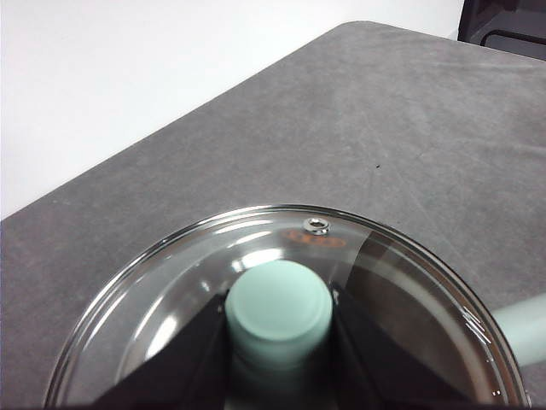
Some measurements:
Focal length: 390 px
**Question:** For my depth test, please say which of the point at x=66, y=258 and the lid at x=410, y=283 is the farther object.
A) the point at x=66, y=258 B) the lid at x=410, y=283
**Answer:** A

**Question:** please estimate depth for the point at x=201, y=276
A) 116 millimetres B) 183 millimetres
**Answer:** B

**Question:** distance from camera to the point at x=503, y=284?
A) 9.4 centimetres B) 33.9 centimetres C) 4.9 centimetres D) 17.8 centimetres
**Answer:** B

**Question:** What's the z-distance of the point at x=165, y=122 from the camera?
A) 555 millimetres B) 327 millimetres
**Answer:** A

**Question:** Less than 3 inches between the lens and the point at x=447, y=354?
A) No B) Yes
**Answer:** A

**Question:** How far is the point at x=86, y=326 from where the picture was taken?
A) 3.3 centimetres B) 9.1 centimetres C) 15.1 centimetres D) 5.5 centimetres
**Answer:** C

